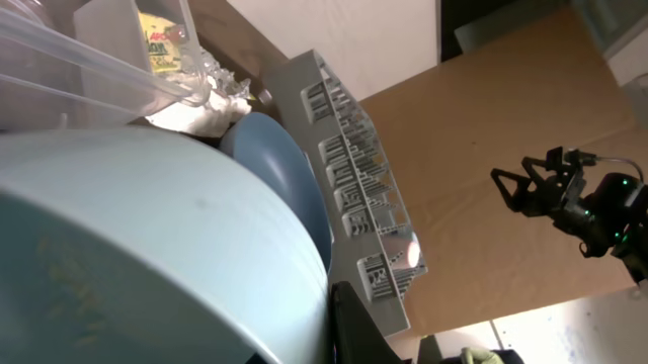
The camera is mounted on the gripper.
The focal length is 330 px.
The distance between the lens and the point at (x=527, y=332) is 351.6 cm.
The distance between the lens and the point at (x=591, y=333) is 331.8 cm.
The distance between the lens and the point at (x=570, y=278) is 93.7 cm.
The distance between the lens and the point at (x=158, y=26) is 20.1 cm.
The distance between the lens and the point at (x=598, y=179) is 92.6 cm.
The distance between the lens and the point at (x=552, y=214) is 52.9 cm.
